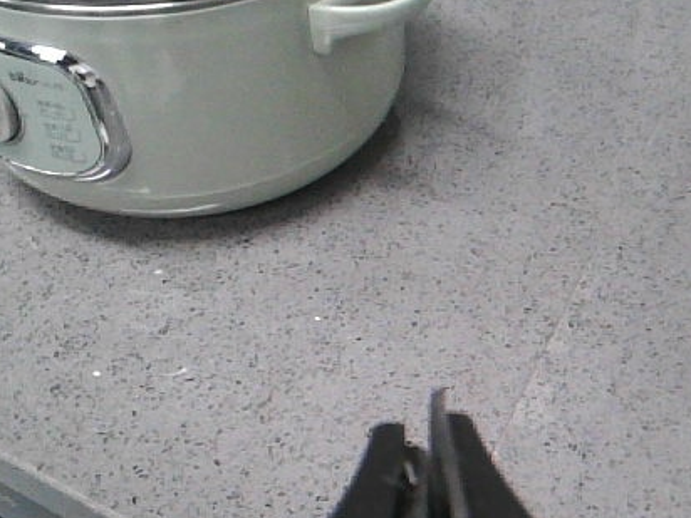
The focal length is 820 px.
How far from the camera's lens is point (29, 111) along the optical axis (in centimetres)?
37.7

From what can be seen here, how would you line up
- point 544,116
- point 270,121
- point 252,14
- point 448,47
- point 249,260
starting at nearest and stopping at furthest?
point 252,14 → point 270,121 → point 249,260 → point 544,116 → point 448,47

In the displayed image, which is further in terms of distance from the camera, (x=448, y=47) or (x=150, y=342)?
(x=448, y=47)

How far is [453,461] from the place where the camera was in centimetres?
9.7

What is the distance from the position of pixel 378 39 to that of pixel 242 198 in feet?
0.341

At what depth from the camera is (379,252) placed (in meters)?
0.429

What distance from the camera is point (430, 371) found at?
378 millimetres

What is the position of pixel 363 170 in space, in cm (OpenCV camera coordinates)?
(1.0, -5.1, 47.2)

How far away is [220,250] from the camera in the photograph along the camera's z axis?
435 millimetres

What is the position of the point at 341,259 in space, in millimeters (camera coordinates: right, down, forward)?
(-2, 0, 427)

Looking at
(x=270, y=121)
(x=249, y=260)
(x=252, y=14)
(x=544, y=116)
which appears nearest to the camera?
(x=252, y=14)

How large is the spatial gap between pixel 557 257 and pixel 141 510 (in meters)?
0.231

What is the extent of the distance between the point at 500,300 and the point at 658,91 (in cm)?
20.7

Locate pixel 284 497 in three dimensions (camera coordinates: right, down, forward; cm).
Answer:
(-2.5, 9.7, 34.1)

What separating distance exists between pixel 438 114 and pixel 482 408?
0.209 meters

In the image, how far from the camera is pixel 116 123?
0.374m

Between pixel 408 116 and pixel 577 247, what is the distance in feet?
0.458

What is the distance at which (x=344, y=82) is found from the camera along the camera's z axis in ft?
1.329

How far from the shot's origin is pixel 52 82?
36.2 cm

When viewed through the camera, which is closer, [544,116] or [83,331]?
[83,331]

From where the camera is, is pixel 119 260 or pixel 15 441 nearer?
pixel 15 441

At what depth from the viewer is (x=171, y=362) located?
388 millimetres

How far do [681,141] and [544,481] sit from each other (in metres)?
0.245
